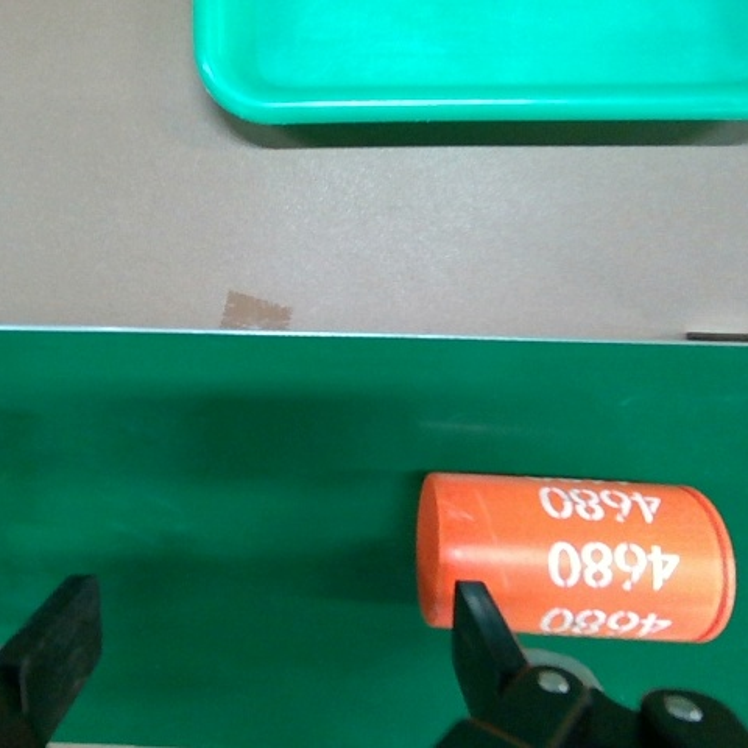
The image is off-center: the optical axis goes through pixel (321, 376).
Query: Position of the orange cylinder w.r.t. the fingertips, camera axes x right, y down, z forward, in mm.
Result: 82, -9, 4
